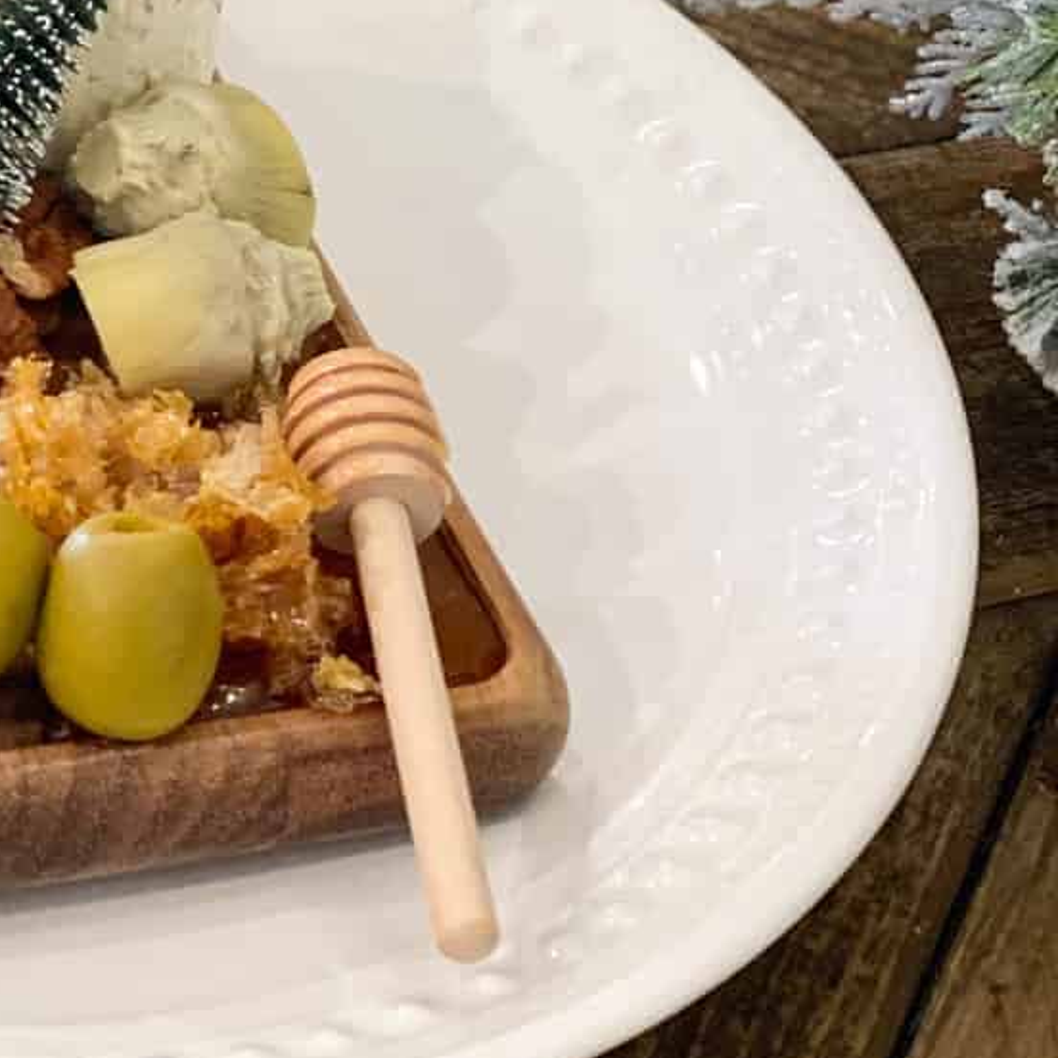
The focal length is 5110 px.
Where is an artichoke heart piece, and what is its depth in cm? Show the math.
Location: (200, 305)
Edge pixels: (85, 305), (330, 309)
Apparent size = √((330 − 85)² + (309 − 305)²) = 245 px
Physical size ≈ 3.2 cm
Distance = focal length × physical size / apparent size = 5110 × 3.2 / 245 = 66.7 cm
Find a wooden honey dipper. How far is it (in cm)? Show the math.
Location: (388, 535)
Edge pixels: (351, 345), (474, 959)
Apparent size = √((474 − 351)² + (959 − 345)²) = 626 px
Physical size ≈ 7.8 cm
Distance = focal length × physical size / apparent size = 5110 × 7.8 / 626 = 63.7 cm
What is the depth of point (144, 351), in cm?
65.6
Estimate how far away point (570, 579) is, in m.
0.678
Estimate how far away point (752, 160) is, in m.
0.730
